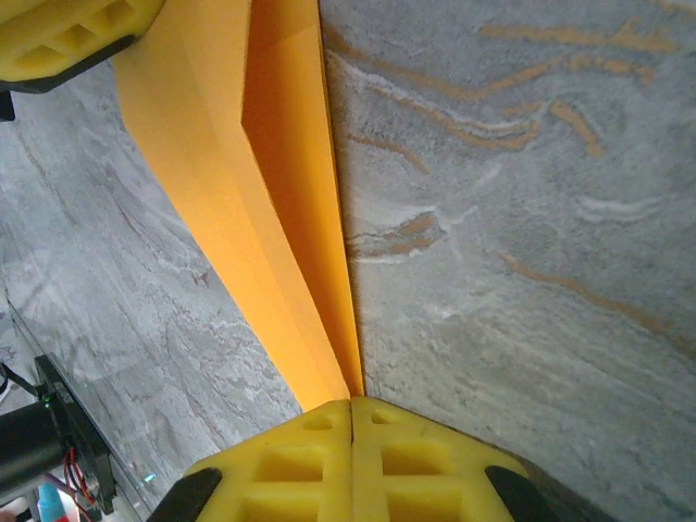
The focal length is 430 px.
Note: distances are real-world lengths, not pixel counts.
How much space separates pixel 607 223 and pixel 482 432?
4.1 cm

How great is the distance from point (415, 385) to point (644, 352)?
39 mm

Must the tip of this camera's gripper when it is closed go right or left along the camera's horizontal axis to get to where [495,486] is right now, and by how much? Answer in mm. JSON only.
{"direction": "right", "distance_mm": 19}

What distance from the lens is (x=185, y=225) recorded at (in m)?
0.14

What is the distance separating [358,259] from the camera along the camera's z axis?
0.08 m

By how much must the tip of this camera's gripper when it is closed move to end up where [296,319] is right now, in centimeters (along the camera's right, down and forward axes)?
(-1.4, -2.2, 0.9)

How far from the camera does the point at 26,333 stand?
52.7cm

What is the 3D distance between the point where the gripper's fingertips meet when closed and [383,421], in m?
0.01

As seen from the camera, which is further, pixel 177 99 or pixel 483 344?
pixel 177 99

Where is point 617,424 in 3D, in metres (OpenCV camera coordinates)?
(0.036, 0.022, 0.057)

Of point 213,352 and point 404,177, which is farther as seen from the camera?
point 213,352

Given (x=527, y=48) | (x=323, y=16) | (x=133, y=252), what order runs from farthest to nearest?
1. (x=133, y=252)
2. (x=323, y=16)
3. (x=527, y=48)

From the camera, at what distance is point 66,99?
19.3cm

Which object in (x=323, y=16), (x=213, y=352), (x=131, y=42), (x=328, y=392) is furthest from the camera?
(x=213, y=352)

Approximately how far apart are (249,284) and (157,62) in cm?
7.0

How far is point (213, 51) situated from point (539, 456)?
0.353ft

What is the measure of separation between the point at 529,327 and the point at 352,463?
3.4 centimetres

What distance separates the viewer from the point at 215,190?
0.12m

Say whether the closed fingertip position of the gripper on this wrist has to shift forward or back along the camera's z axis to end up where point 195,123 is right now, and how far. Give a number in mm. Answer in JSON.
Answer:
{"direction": "forward", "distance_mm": 22}

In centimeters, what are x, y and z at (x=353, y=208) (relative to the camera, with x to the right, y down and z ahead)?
(0.1, -1.0, 8.2)

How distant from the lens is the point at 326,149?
0.08 m

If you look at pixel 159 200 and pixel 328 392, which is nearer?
pixel 328 392

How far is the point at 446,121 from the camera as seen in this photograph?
0.06 meters

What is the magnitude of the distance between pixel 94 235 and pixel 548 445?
22.2 cm

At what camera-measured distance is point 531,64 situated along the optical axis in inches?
2.12

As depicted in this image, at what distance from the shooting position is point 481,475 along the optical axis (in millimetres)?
61

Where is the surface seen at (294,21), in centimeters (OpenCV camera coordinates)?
(-1.0, -4.5, 7.9)
